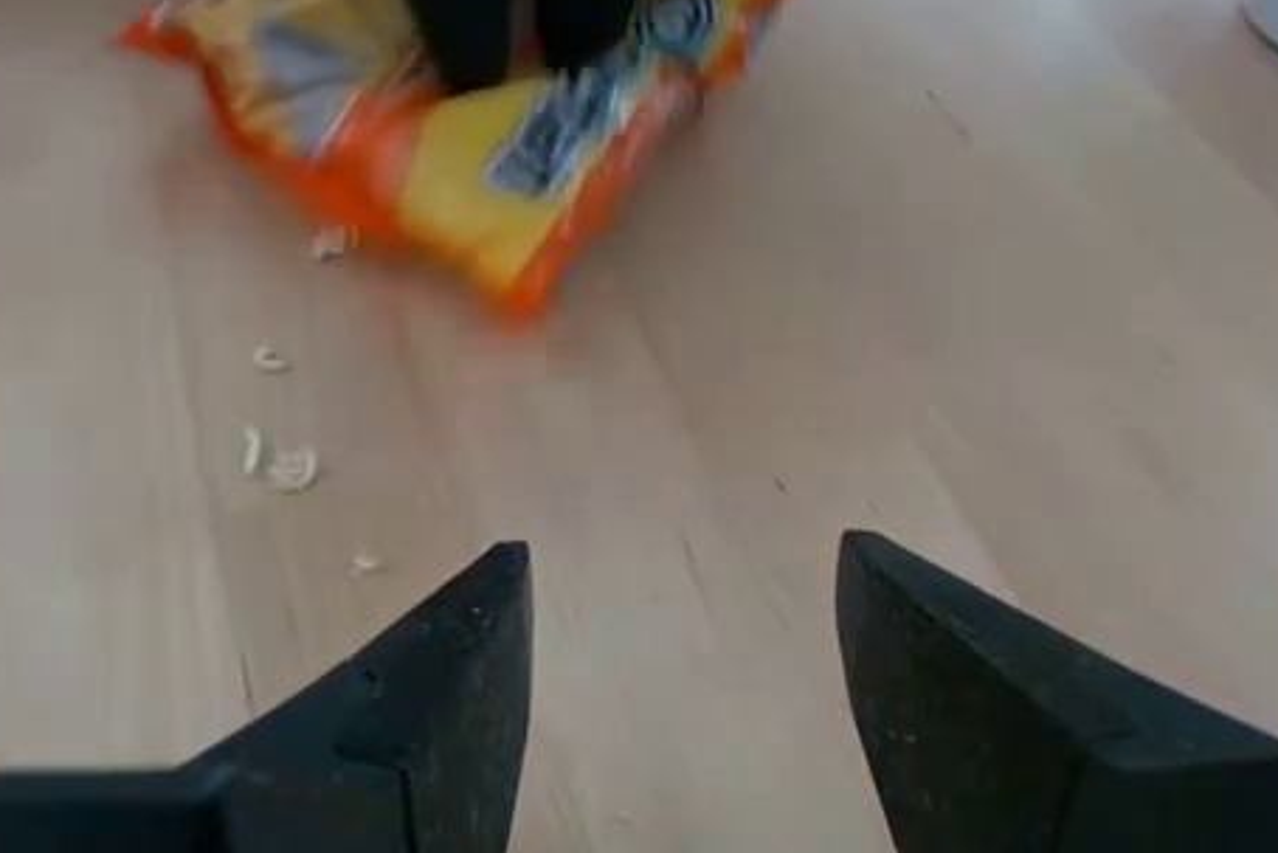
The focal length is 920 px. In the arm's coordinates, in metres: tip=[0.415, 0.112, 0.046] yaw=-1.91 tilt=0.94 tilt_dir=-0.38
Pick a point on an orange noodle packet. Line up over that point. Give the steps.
Orange noodle packet: pixel (482, 175)
Where the gripper would land: (639, 712)
Offset right in the image ≈ -0.031 m
Offset up in the image ≈ 0.107 m
Image right, in the arm's axes = (cos(yaw), sin(yaw)) = (cos(-1.91), sin(-1.91)) = (-0.333, -0.943)
Image up, in the arm's axes = (-sin(yaw), cos(yaw)) = (0.943, -0.333)
Move = offset right × image right + offset up × image up = -0.031 × (-0.333, -0.943) + 0.107 × (0.943, -0.333) = (0.111, -0.006) m
Goal = tip + move = (0.415, 0.112) + (0.111, -0.006) = (0.526, 0.106) m
Distance to move = √(0.111² + (-0.006)²) = 0.111 m
Lined up to begin with (within 0.02 m)? 0.111 ≥ 0.02, so no
